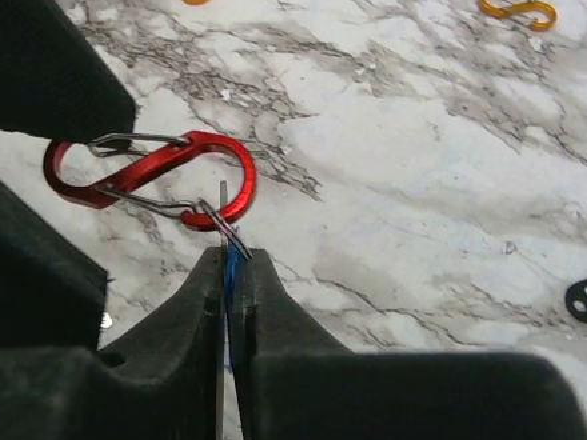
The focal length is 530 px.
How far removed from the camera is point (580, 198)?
298 millimetres

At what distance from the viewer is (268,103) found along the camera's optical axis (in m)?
0.321

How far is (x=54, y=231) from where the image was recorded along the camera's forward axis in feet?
0.207

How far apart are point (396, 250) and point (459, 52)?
0.148 meters

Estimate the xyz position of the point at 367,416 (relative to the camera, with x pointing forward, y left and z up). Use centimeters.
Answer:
(3.3, -0.4, -1.2)

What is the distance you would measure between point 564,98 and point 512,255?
11.6 centimetres

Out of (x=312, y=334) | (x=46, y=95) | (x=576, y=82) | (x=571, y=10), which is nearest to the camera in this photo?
(x=312, y=334)

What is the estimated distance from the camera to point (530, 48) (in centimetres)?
34.5

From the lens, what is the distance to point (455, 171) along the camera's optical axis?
0.304m

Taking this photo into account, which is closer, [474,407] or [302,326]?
[474,407]

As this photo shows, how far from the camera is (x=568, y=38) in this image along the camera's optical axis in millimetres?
350

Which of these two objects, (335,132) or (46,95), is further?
(335,132)

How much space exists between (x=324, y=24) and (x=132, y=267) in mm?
204

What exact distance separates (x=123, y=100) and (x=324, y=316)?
0.177 meters

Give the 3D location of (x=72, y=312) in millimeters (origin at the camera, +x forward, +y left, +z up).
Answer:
(65, 28, -12)

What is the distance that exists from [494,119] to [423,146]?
49 millimetres

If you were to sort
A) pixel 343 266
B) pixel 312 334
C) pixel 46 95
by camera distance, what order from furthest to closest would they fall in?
pixel 343 266 > pixel 46 95 > pixel 312 334

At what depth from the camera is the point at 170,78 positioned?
328 millimetres

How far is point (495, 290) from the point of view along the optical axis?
0.900ft

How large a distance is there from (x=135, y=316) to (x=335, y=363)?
0.806 feet

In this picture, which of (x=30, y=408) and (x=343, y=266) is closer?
(x=30, y=408)

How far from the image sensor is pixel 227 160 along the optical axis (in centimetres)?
30.3

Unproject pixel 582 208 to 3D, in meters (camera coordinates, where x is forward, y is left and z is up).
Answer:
(0.295, -0.157, 0.007)
